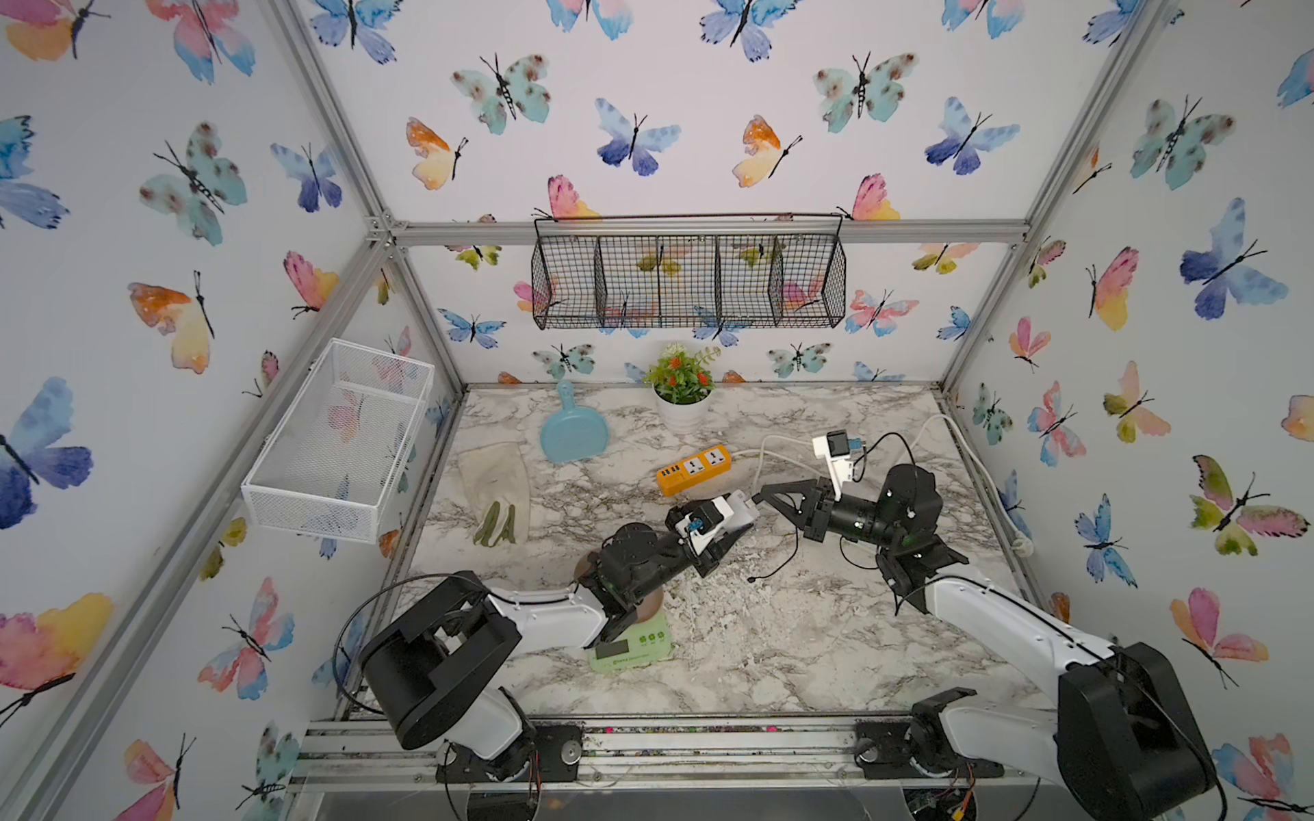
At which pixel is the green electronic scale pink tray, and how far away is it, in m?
(647, 641), 0.839 m
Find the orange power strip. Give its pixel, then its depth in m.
(716, 460), 1.059 m
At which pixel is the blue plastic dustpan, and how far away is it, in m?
(571, 433), 1.136 m
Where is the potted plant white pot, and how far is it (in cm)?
(680, 419), 110.3 cm
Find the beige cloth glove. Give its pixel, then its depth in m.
(492, 473), 1.064 m
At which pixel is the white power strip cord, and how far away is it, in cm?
(1026, 548), 97.6 cm
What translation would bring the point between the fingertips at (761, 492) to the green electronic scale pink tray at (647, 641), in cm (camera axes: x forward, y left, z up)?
8.8, 17.1, -25.2
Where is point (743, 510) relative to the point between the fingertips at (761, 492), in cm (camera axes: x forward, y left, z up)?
0.0, 2.6, -2.5
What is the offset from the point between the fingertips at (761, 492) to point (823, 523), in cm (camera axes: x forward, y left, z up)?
-7.0, -7.1, -3.3
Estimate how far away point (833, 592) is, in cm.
91.4
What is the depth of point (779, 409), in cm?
119.0
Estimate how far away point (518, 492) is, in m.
1.040
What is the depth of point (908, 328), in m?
1.148
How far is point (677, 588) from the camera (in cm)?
92.0
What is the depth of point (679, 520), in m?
0.728
